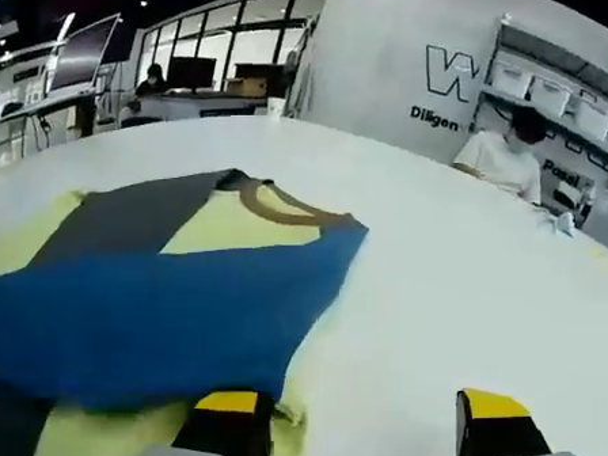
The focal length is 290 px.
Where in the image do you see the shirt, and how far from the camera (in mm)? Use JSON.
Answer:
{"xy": [137, 327], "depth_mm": 133}

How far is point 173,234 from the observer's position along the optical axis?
0.226 metres

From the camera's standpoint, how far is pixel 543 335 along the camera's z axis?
168 mm

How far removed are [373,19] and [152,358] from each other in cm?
298.0

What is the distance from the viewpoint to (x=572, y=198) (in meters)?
1.388

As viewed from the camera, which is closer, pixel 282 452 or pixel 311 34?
pixel 282 452

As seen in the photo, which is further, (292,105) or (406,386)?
(292,105)

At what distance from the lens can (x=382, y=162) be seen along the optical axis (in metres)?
0.644

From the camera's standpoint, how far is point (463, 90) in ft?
6.706

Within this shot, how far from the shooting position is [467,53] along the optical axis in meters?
1.898

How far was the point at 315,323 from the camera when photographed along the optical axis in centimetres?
16.2

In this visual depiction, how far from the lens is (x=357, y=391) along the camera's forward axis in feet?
0.409

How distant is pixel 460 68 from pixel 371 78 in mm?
835

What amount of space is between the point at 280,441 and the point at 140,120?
317.6 cm

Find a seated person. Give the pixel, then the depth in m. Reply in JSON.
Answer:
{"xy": [502, 158], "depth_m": 1.222}

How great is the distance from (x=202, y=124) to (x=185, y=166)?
1.523 ft

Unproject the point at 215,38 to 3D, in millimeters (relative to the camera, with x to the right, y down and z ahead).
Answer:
(-1690, -3290, 4044)

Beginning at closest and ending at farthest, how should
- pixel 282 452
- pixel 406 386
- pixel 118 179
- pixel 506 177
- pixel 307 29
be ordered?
1. pixel 282 452
2. pixel 406 386
3. pixel 118 179
4. pixel 506 177
5. pixel 307 29

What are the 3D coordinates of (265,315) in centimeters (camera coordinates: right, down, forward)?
(-2.3, 4.8, 15.6)
